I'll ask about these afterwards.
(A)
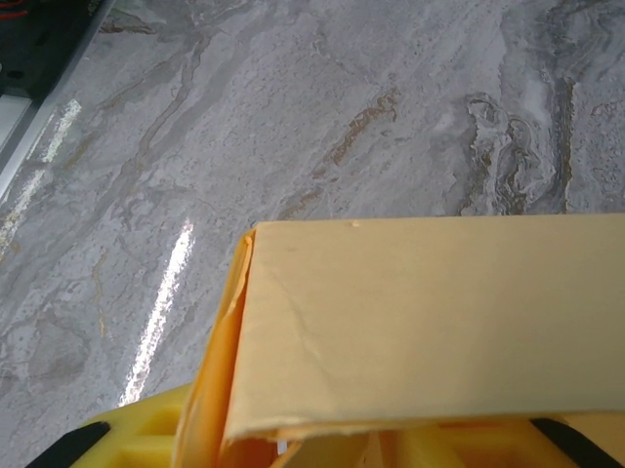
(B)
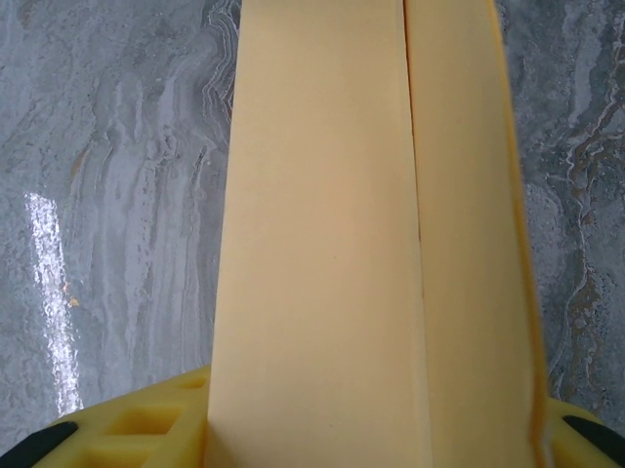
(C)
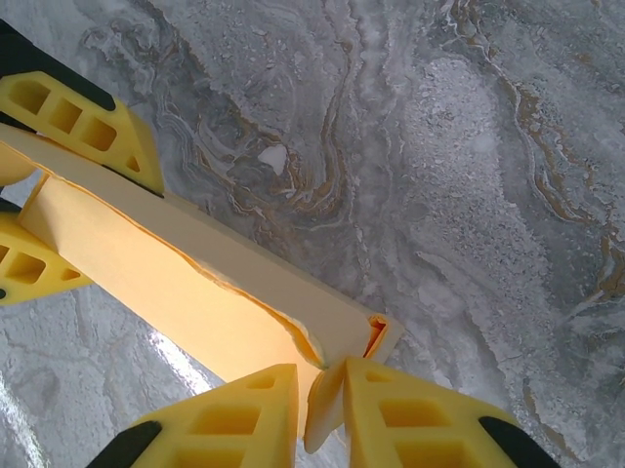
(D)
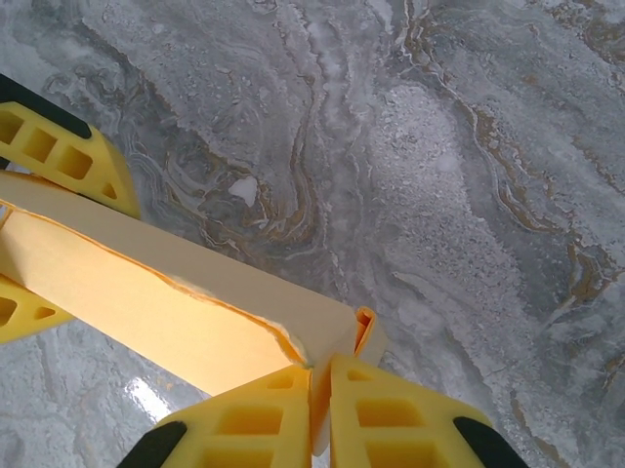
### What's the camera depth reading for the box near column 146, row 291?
12.0 cm

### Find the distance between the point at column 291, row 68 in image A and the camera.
26.0 cm

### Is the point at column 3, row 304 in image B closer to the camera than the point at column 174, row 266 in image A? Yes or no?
Yes

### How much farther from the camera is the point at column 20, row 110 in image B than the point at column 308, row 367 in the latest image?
10.0 cm

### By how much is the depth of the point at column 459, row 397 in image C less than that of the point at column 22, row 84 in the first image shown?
17.7 cm

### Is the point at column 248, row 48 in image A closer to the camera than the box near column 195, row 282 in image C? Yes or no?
No

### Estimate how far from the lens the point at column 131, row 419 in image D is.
21.9 cm

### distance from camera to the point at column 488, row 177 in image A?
22.6 cm

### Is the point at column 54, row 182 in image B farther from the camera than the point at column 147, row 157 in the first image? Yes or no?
No

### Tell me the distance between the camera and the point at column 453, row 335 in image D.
19.7 cm

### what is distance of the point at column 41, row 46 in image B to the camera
19.2 cm

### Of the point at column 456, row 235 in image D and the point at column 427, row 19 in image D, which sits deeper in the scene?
The point at column 427, row 19 in image D

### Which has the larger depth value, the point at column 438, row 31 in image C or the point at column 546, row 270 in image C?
The point at column 438, row 31 in image C

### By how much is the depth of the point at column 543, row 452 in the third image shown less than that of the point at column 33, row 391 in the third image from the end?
10.0 cm

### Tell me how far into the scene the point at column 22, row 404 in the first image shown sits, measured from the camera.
18.0 cm

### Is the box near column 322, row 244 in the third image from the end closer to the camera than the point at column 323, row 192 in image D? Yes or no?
Yes

